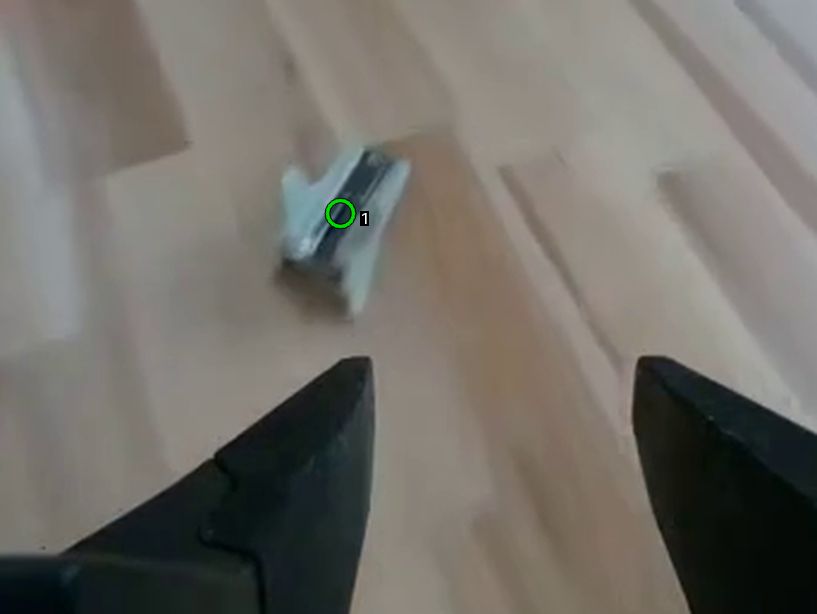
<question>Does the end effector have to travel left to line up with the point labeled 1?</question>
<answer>yes</answer>
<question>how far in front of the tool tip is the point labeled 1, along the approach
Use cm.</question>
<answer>The approach depth from the fingertips to the point labeled 1 is about 11.0 cm.</answer>
